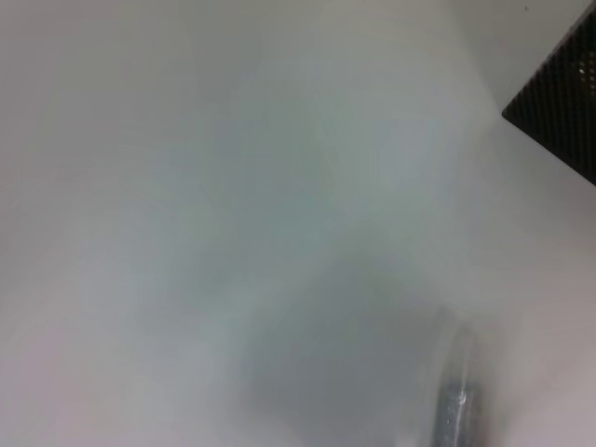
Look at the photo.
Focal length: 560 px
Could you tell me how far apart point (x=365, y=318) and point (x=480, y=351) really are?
Approx. 41 millimeters.
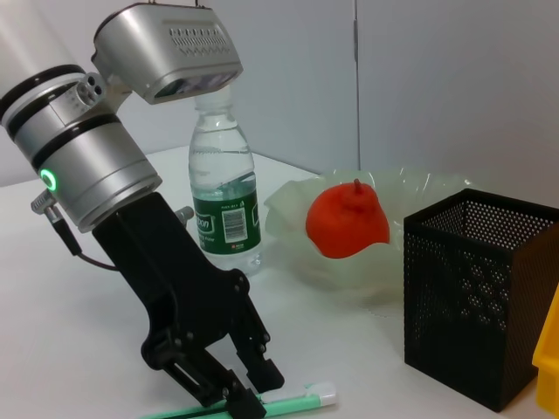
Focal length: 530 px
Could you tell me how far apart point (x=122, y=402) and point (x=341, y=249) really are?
Approx. 235 millimeters.
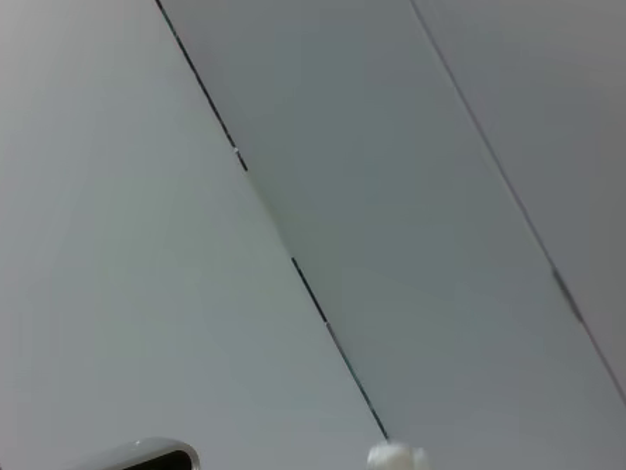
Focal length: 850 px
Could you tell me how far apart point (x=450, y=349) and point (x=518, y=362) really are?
Approx. 92 millimeters.
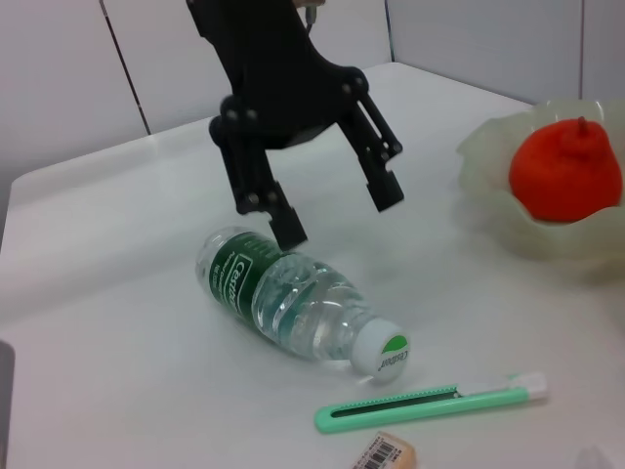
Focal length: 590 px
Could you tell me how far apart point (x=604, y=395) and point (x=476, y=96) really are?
Approx. 507 millimeters.
